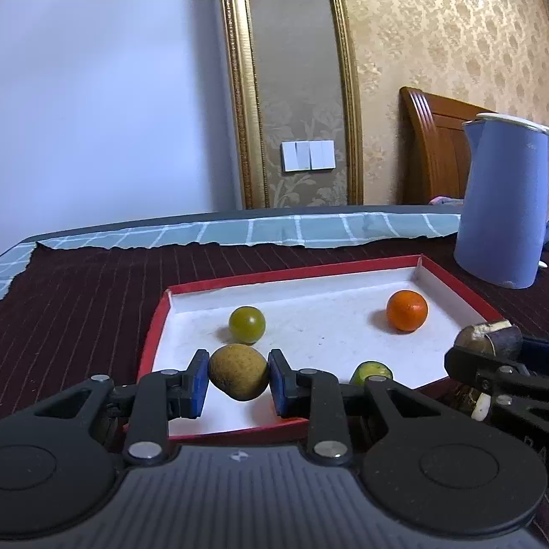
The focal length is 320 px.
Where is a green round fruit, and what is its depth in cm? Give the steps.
Pixel: (247, 321)
Edge pixels: (228, 325), (265, 325)
Size in the image = 265 − 228 = 37 px
Physical size ≈ 3.3 cm
Distance from the camera = focal length × physical size / size in the image = 320 × 3.3 / 37 = 28.5 cm
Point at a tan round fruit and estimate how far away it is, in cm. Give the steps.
Pixel: (237, 368)
Edge pixels: (213, 353), (265, 388)
Size in the image = √((265 − 213)² + (388 − 353)²) = 63 px
Physical size ≈ 2.8 cm
Distance from the camera = focal length × physical size / size in the image = 320 × 2.8 / 63 = 14.2 cm
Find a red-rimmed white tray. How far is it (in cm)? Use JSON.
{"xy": [324, 313], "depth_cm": 31.8}
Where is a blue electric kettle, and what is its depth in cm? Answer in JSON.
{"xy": [505, 229], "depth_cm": 29.8}
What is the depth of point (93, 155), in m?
0.835
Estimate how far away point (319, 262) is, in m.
0.424
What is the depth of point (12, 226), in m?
0.855
